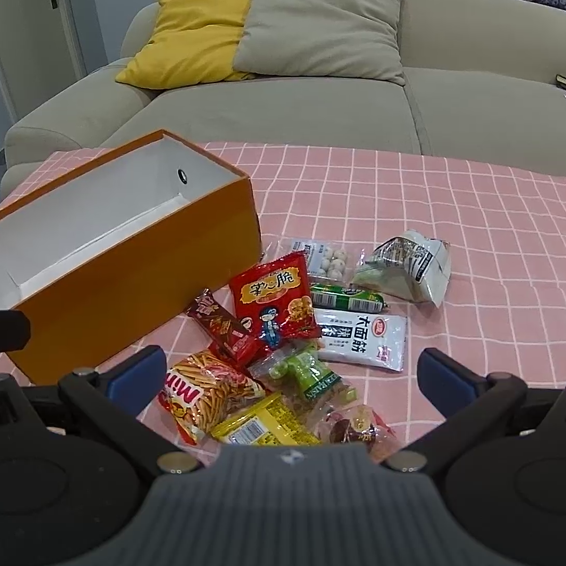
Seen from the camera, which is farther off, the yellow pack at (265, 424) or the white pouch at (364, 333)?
the white pouch
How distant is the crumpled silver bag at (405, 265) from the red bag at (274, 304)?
approximately 13.2 centimeters
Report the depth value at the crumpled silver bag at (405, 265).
approximately 37.2 centimeters
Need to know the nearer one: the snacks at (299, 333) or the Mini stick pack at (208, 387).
the Mini stick pack
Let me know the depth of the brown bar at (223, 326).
approximately 34.7 centimeters
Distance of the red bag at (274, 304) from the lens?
approximately 36.3 centimeters
